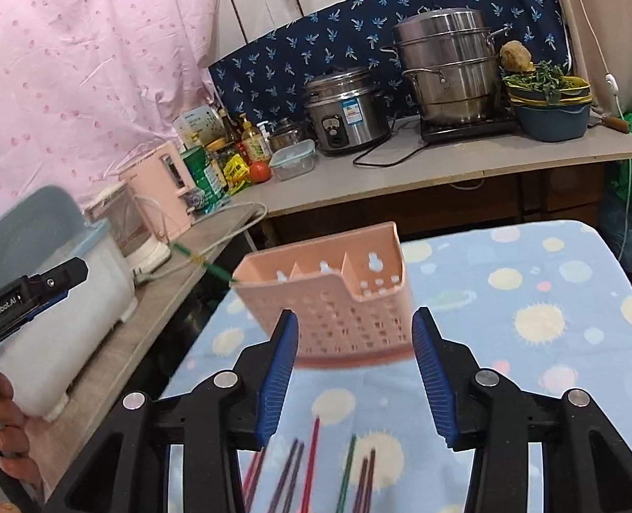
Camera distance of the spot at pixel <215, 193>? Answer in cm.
~97.6 centimetres
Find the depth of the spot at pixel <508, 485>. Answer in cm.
~4.0 centimetres
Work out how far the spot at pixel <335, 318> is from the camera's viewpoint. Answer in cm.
~32.9 centimetres
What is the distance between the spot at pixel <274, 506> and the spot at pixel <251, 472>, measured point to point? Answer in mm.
~52 millimetres
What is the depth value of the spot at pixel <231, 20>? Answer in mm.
~1119 millimetres
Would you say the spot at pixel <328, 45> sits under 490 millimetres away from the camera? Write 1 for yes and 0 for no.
0
